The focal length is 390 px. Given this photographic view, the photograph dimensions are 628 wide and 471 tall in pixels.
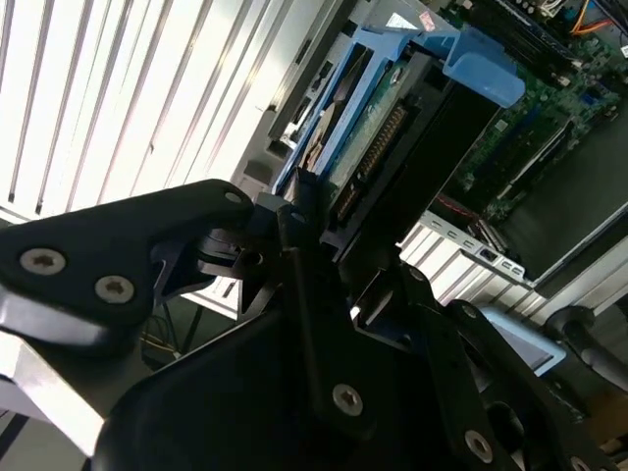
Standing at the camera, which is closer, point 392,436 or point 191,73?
point 392,436

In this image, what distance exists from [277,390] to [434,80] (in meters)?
0.089

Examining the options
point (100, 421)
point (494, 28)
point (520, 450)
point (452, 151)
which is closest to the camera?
point (100, 421)

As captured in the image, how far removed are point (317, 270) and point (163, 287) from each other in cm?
3.8

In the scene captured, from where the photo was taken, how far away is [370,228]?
0.412 feet

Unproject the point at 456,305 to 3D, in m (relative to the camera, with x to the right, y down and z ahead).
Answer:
(0.045, 0.022, 0.121)

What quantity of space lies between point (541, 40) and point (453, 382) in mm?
483

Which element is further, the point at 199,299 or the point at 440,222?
the point at 199,299

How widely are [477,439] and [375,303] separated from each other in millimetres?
58

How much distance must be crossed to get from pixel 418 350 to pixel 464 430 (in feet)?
0.077

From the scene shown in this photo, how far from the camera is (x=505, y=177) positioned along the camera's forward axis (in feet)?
1.527

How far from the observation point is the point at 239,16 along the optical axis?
0.452 meters

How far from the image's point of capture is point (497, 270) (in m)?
0.459

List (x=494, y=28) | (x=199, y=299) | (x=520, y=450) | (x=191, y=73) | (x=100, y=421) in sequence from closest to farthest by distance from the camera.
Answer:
(x=100, y=421) → (x=520, y=450) → (x=494, y=28) → (x=191, y=73) → (x=199, y=299)

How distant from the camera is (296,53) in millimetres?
472

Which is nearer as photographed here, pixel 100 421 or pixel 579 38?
pixel 100 421

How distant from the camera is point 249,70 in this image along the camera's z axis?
484 mm

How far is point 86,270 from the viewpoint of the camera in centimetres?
6.9

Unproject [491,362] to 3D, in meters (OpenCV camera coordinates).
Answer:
(0.048, 0.035, 0.104)

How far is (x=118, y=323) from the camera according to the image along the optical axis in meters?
0.064

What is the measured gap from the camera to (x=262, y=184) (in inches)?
20.27

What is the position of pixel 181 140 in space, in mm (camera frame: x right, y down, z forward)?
(-180, -128, 534)
